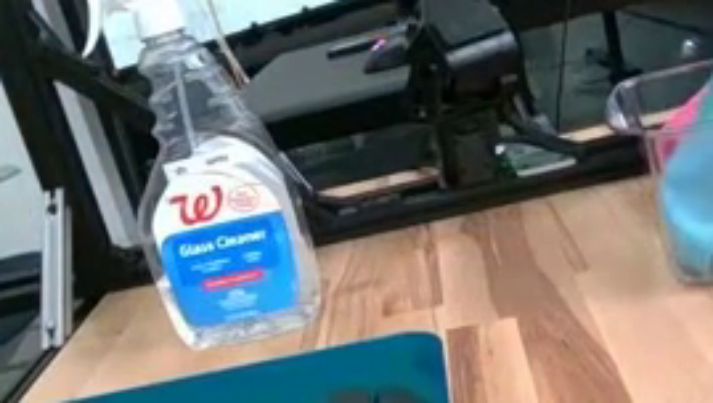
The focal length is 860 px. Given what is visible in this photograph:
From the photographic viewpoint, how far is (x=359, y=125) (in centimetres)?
120.2

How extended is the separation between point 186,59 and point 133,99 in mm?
170

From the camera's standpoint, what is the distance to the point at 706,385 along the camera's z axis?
43.0cm

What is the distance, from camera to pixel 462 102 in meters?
0.740

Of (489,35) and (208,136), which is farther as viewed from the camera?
(489,35)

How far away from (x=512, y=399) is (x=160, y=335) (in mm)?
322

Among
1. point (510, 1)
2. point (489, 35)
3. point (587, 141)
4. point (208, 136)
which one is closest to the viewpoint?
point (208, 136)

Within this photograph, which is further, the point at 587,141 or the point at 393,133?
the point at 393,133

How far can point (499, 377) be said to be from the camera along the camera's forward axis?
485 mm

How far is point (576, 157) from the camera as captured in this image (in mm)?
786

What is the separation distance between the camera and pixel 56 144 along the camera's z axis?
779 mm

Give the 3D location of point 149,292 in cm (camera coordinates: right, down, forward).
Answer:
(-19.3, 8.5, 78.7)

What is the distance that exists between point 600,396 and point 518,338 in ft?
0.290

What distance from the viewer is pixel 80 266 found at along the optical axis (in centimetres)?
81.3

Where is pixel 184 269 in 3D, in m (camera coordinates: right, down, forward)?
(-0.124, 0.049, 0.608)

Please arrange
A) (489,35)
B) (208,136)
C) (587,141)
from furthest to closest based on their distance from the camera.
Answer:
(587,141)
(489,35)
(208,136)

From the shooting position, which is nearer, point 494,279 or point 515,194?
point 494,279

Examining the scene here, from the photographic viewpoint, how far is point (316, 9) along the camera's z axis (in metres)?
3.527

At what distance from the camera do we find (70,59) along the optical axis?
0.750m

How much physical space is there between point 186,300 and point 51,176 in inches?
10.06

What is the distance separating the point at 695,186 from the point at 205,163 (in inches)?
12.15

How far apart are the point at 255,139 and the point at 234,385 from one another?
0.785 ft

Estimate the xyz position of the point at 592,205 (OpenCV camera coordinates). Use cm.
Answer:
(19.0, 0.4, 71.5)
